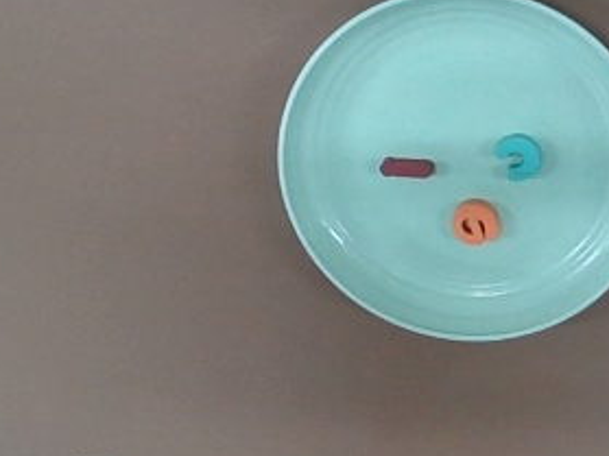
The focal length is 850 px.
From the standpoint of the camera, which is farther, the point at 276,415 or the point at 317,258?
the point at 276,415

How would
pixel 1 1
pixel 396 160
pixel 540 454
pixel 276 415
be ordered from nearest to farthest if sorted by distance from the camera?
pixel 396 160
pixel 1 1
pixel 540 454
pixel 276 415

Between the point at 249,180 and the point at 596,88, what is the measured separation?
20.3cm

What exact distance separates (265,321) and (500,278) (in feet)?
0.499

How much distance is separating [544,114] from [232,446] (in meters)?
0.313

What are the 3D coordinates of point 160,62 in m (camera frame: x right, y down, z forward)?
(-0.079, -0.093, 0.479)

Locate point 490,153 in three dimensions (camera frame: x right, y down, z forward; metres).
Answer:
(0.099, -0.040, 0.443)

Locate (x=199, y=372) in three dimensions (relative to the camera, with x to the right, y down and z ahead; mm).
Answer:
(-65, 92, 569)

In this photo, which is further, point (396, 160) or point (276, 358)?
point (276, 358)

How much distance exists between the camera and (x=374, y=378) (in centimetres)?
53.4

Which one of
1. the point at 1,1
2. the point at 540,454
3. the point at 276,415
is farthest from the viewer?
the point at 276,415

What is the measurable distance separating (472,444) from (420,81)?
0.239 metres

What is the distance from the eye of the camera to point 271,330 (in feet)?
1.769

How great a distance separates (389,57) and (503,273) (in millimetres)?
137

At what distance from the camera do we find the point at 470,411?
20.68 inches

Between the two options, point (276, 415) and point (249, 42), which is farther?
point (276, 415)

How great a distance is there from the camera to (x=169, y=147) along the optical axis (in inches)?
19.74

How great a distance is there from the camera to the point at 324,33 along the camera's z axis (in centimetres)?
44.5

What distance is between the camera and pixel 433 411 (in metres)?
0.533

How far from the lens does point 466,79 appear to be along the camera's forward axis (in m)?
0.429

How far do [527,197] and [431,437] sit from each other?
0.181 meters

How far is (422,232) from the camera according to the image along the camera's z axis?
47.4 cm

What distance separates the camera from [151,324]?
56.2 cm
